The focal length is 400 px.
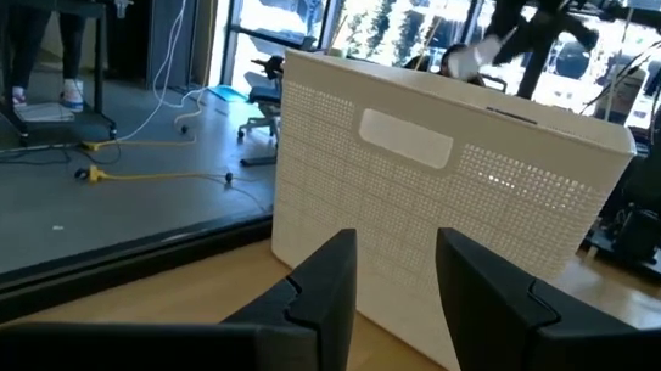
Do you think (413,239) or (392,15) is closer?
(413,239)

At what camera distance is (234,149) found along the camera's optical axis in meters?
3.309

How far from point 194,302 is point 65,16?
3.117 meters

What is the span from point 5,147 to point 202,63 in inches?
102.33

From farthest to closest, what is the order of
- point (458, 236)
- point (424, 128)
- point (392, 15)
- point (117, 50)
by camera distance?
point (117, 50), point (392, 15), point (424, 128), point (458, 236)

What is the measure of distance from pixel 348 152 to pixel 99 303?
0.229 meters

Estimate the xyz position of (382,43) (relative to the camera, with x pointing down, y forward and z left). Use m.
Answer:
(-1.311, 3.570, -0.483)

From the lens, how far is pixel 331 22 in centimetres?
385.7

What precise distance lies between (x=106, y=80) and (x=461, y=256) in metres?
5.081

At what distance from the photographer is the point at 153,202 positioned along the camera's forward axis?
2228 millimetres

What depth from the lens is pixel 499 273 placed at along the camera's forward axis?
0.245 ft

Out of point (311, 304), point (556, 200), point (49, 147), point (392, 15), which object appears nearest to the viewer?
point (311, 304)

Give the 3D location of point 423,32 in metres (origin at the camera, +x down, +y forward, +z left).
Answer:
(-1.330, 3.337, -0.803)

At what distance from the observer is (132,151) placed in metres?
2.797

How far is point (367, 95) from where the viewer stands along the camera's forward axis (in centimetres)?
29.3

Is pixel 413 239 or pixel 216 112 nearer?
pixel 413 239

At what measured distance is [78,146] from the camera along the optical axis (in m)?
2.696

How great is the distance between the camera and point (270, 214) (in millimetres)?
473

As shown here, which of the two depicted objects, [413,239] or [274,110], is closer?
[413,239]

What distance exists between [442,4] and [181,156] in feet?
7.901

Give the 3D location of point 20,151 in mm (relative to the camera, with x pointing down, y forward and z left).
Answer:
(-204, 2434, 1847)

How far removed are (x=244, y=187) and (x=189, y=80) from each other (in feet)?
8.479

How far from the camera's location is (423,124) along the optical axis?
26.4cm
